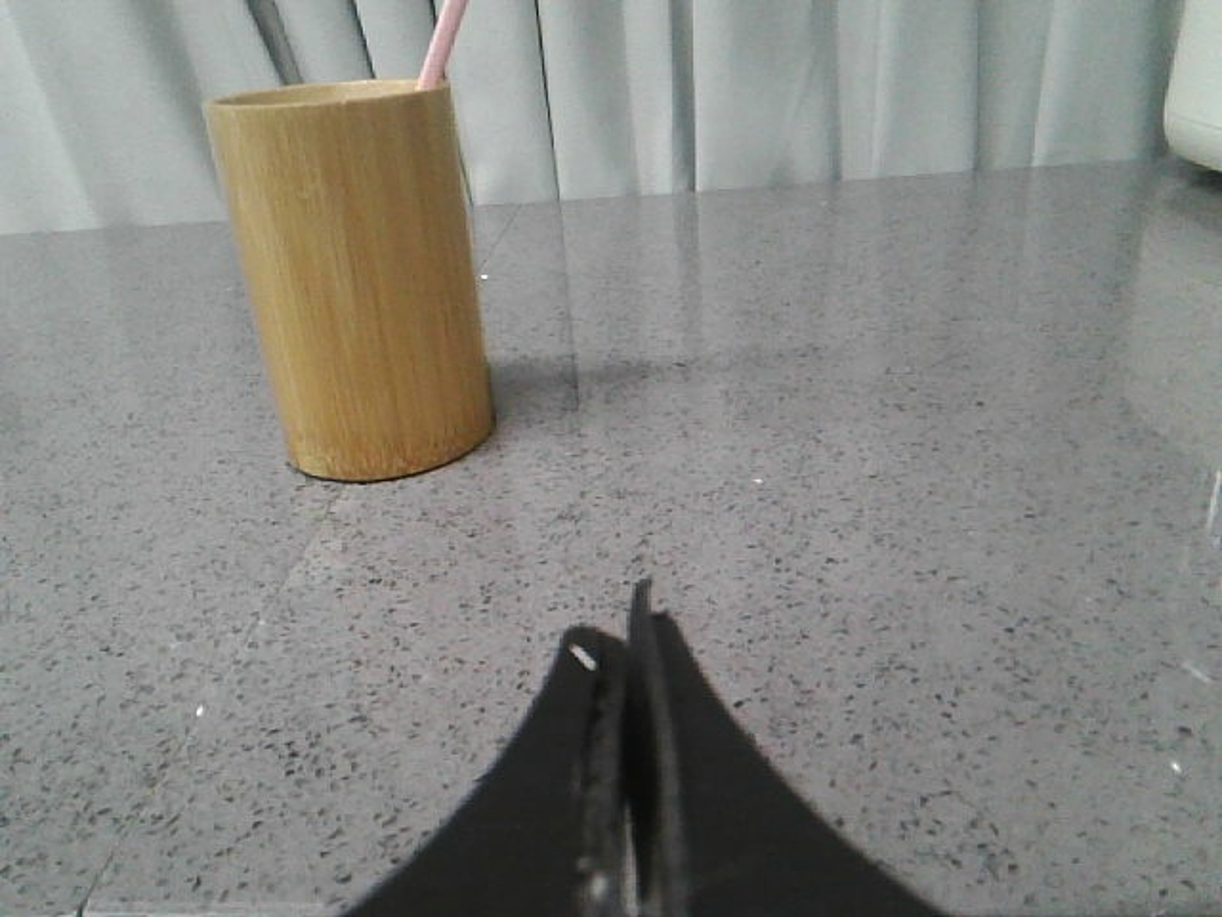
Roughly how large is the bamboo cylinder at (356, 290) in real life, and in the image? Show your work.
Physical size ≈ 14.8 cm
Endpoints: (324, 85), (386, 477)
Apparent size = √((386 - 324)² + (477 - 85)²) = 397 px
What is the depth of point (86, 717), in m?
0.24
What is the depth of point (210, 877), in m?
0.19
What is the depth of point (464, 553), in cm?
29.6
